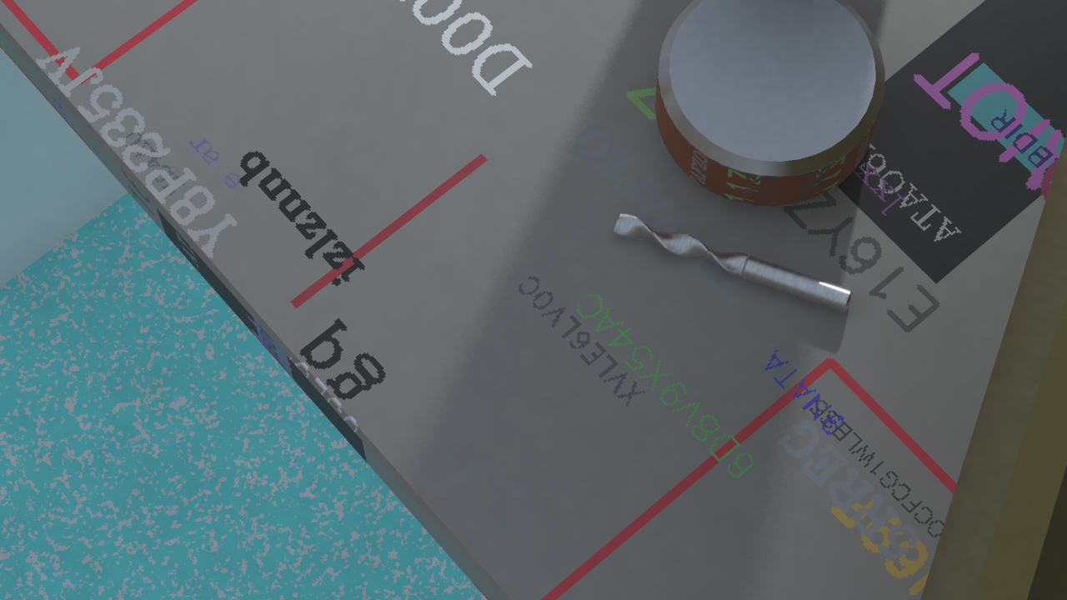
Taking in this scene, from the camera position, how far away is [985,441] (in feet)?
2.50

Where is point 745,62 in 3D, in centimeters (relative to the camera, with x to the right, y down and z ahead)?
(7.9, -8.9, 87.1)

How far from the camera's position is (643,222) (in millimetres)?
875

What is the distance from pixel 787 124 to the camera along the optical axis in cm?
86.1

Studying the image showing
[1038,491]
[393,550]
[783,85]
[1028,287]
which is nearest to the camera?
[1038,491]

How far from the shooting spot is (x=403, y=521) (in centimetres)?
165.3

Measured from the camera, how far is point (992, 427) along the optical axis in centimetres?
75.4

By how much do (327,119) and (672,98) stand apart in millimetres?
136

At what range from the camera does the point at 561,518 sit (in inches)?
33.05

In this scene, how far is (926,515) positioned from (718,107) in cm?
16.7

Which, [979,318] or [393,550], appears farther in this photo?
[393,550]

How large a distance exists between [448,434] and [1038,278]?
0.22 meters

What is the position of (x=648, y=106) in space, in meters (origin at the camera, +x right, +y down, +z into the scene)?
(0.044, -0.075, 0.903)

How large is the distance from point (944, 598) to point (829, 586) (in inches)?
4.92

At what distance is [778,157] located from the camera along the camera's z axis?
85.5 centimetres

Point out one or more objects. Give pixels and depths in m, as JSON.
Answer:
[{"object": "can", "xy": [768, 97], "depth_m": 0.865}]

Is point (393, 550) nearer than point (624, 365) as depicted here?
No

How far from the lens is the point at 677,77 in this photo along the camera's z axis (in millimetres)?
868
